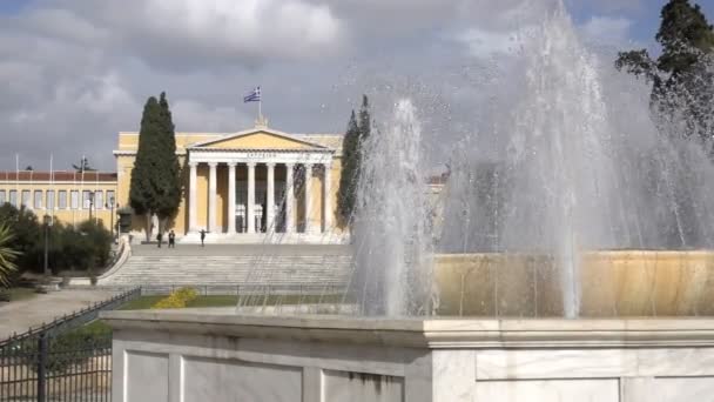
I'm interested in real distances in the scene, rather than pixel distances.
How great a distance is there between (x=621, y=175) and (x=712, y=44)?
17.4 metres

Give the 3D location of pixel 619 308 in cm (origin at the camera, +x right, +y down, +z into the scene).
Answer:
(191, 78, 732)

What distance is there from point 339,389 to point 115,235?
62528 millimetres

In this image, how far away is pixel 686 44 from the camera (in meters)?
32.8

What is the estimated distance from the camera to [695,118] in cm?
2900

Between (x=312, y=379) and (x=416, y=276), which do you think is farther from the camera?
(x=416, y=276)

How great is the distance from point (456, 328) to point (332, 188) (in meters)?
66.8

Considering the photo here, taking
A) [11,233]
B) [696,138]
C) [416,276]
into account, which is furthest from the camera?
[11,233]

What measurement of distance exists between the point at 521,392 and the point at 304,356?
4.19 ft

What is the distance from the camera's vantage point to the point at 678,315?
292 inches

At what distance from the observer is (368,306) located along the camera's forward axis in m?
10.1

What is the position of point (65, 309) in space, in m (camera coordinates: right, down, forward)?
(-9.07, 3.38, 31.19)

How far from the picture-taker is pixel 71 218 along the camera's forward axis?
76500mm

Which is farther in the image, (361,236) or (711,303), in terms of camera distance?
(361,236)

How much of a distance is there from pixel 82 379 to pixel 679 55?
2504 cm

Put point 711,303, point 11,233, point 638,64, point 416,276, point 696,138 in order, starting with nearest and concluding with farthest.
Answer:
point 711,303
point 416,276
point 696,138
point 638,64
point 11,233

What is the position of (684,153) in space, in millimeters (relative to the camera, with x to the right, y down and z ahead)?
(5809, -845, 17828)

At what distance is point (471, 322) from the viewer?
4805 mm

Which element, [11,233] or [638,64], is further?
[11,233]

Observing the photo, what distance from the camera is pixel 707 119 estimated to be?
1171 inches

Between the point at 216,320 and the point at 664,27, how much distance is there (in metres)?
30.3

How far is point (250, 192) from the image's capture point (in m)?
71.8

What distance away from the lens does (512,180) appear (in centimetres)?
1056
